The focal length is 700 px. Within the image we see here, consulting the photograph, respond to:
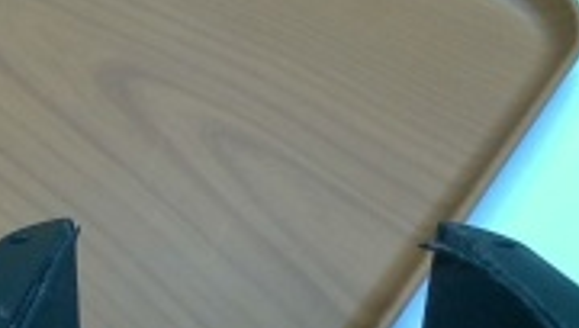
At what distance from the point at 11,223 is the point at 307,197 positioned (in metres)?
0.080

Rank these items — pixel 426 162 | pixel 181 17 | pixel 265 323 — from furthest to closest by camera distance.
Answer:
pixel 181 17
pixel 426 162
pixel 265 323

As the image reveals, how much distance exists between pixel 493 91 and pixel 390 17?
0.043 metres

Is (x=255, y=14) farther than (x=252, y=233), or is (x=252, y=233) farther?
(x=255, y=14)

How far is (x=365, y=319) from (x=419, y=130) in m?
0.067

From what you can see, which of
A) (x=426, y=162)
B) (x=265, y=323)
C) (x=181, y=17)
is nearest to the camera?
(x=265, y=323)

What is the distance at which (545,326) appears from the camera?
7.9cm

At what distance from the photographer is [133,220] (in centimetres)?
18.3

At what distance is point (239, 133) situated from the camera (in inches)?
8.14

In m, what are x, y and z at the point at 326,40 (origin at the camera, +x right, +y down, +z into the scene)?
(0.011, -0.039, 0.236)

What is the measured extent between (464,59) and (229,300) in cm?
11.7

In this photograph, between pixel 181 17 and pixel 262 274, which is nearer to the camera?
pixel 262 274

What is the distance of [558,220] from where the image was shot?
0.677ft

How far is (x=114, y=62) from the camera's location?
21.8cm

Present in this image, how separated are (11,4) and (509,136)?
0.163m

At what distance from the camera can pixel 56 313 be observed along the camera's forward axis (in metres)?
0.085

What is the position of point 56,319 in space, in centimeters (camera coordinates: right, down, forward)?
(-3.0, 2.0, 8.5)

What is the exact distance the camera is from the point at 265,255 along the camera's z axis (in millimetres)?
182

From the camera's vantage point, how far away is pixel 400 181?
203 mm

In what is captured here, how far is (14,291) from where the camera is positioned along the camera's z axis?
0.253 feet

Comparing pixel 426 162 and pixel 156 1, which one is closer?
pixel 426 162

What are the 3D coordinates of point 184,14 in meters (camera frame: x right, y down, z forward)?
(-0.035, -0.049, 0.236)
